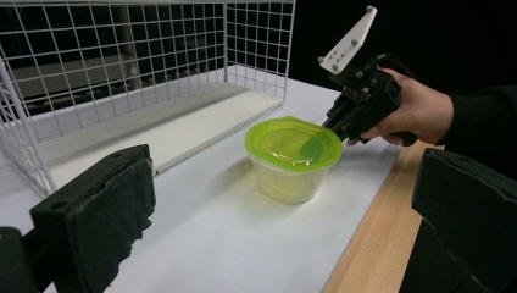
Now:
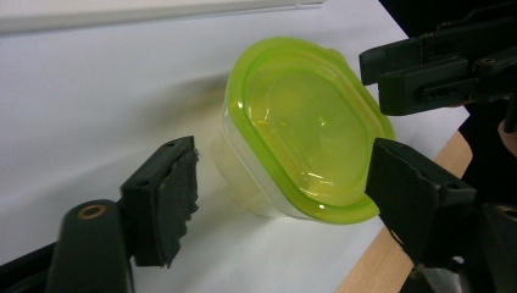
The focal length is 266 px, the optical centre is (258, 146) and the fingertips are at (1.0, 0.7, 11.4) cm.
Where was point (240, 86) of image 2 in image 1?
[250, 141]
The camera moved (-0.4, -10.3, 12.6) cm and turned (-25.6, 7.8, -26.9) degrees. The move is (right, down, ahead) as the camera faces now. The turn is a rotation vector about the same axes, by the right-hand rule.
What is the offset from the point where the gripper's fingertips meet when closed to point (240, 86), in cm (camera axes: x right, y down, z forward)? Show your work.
Same point in image 1: (250, 141)
Lens distortion: small
Without the rotation = (250, 141) rotated by (25.6, -7.8, 26.9) degrees = (245, 3)
Disparity in y = 3 - 86 = -83 px
Pixels from centre = 3 - 146 = -143 px
Depth = (focal length · move down - pixels from centre · move ahead) / disparity = (266 · (-10.3) - (-143) · 12.6) / (-83) = (-2739.8 - (-1801.8)) / (-83) = -938 / (-83) = 11.3 cm
Right of the camera = (x - centre x) · depth / focal length = (240 - 258) · 11.3 / 266 = -0.8 cm
Down from the camera = (y - centre y) · depth / focal length = (86 - 146) · 11.3 / 266 = -2.5 cm
Offset = (right, down, depth) - fingertips = (-0.8, -2.5, 11.3) - (1.0, 0.7, 11.4) = (-1.8, -3.2, -0.1) cm
Between the fingers? no
